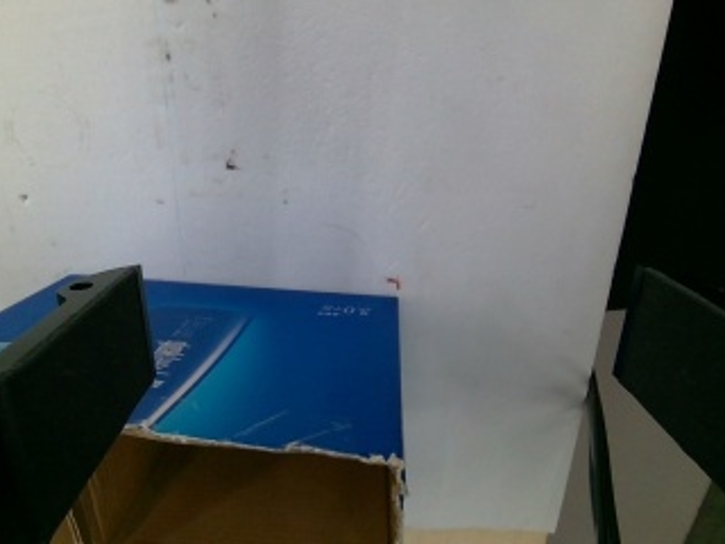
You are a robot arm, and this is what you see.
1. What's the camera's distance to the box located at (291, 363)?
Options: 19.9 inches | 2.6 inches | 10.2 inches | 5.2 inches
10.2 inches
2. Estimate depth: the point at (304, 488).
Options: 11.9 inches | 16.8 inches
11.9 inches
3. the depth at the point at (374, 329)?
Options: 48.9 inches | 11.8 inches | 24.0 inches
11.8 inches
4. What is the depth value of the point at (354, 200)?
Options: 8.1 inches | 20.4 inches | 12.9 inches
12.9 inches
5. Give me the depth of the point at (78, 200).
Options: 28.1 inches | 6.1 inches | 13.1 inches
13.1 inches
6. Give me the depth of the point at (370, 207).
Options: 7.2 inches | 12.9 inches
12.9 inches
